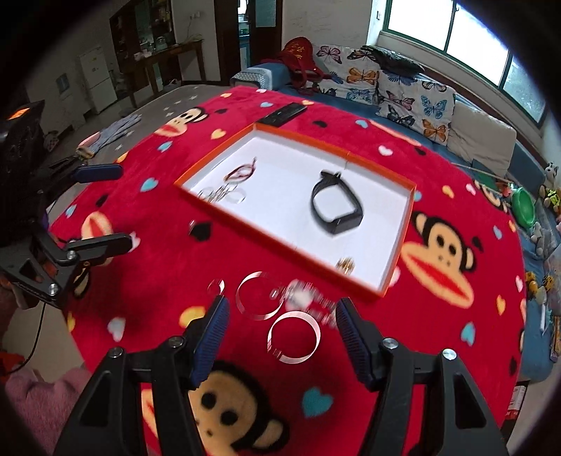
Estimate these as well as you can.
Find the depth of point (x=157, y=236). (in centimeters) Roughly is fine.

~25 cm.

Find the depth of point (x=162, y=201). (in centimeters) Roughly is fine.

~29 cm.

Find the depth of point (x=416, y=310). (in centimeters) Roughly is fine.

~21 cm.

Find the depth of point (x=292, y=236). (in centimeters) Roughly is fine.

~25 cm.

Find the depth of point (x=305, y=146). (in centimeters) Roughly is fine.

~33 cm.

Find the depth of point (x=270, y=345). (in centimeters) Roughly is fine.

~19 cm.

